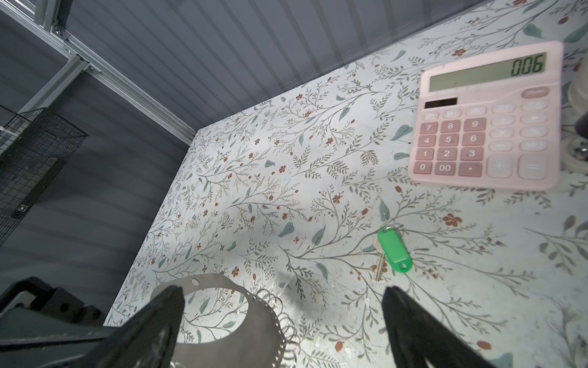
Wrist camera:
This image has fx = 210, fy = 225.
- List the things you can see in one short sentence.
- I can see a pink calculator, a small green tag, a grey curved object, a black wire basket and a floral-patterned surface.
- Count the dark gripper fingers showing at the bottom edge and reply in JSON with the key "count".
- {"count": 2}
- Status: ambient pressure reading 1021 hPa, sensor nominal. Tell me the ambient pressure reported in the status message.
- The reported ambient pressure is 1021 hPa.
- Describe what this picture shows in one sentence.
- A gripper hovers over a white floral-patterned surface holding a pink calculator, a small green tag and a grey curved object, with a ridged grey wall behind.
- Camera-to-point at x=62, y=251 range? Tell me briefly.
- That's 562 mm.
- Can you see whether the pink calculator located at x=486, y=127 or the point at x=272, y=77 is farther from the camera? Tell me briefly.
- The point at x=272, y=77 is the more distant one.
